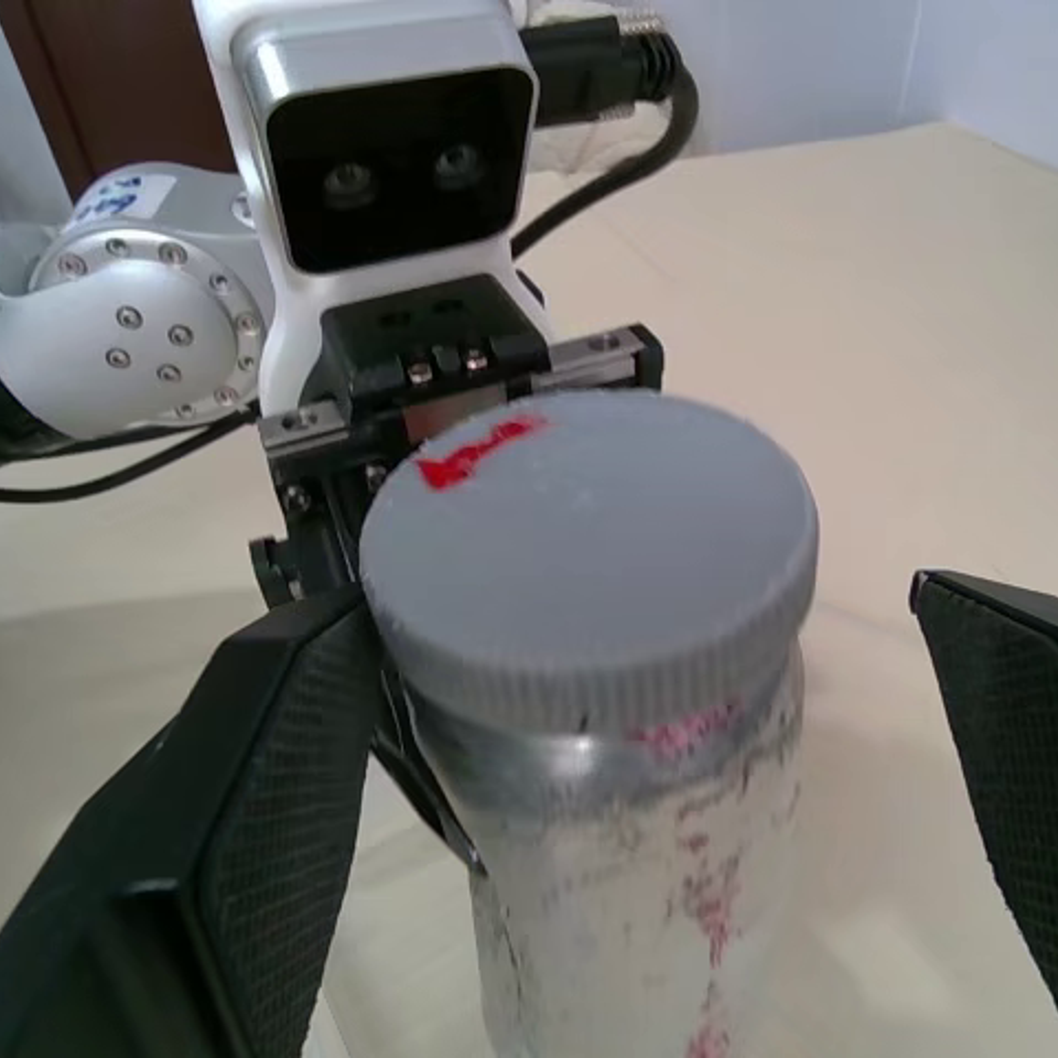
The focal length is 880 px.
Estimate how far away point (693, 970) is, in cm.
10.6
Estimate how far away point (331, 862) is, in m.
0.079
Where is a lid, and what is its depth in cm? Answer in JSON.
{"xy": [585, 552], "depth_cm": 8.9}
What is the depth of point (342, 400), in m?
0.150
